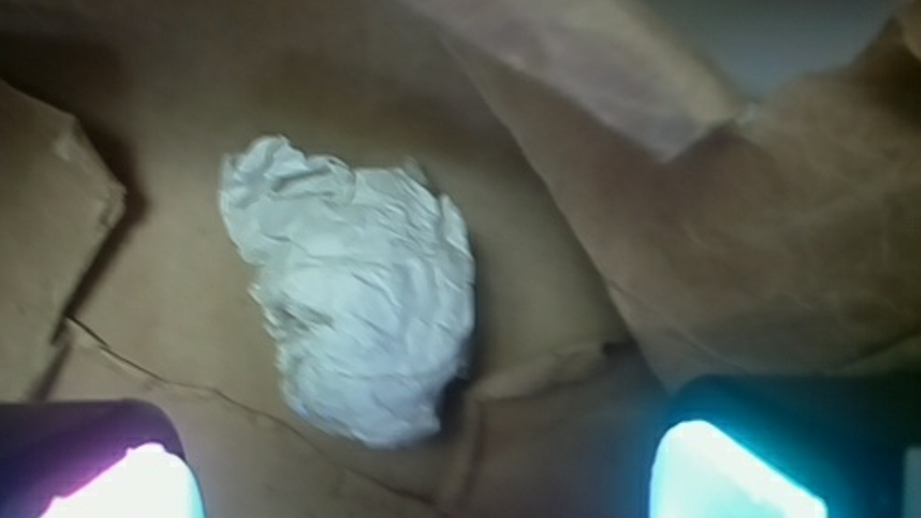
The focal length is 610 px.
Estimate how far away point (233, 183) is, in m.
0.124
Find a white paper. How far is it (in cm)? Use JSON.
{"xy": [356, 293], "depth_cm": 10.0}
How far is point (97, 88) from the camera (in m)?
0.155
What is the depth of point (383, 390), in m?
0.098
